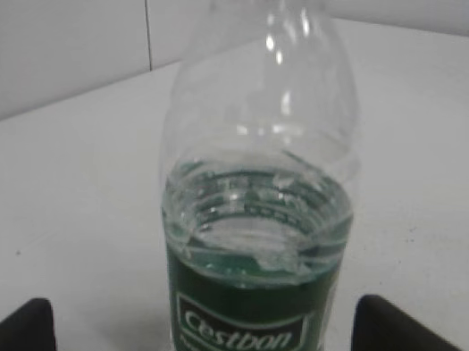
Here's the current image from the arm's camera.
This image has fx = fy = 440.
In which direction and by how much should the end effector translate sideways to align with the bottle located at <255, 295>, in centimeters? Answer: 1.5 cm to the right
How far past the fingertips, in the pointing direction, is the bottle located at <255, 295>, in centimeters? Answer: 0.9 cm
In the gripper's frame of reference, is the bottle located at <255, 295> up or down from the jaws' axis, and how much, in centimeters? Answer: 0.5 cm up
